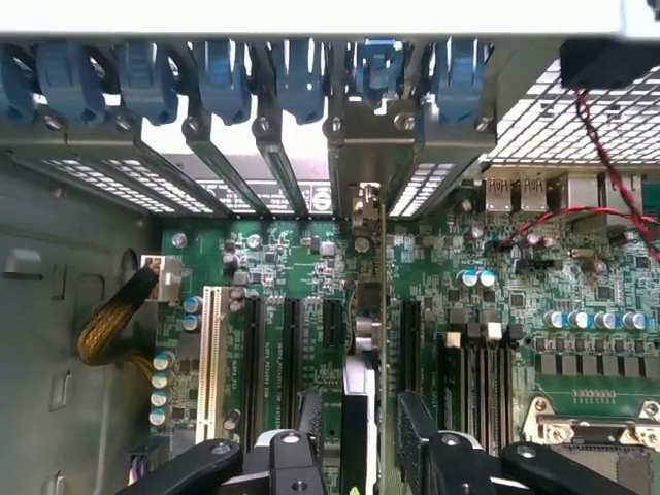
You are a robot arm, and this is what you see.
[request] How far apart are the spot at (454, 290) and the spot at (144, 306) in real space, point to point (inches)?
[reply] 6.4 inches
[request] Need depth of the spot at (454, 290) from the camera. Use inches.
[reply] 8.5 inches
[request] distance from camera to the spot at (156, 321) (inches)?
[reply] 8.6 inches
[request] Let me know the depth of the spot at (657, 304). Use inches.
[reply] 8.3 inches
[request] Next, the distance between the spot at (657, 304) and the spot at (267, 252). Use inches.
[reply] 8.2 inches
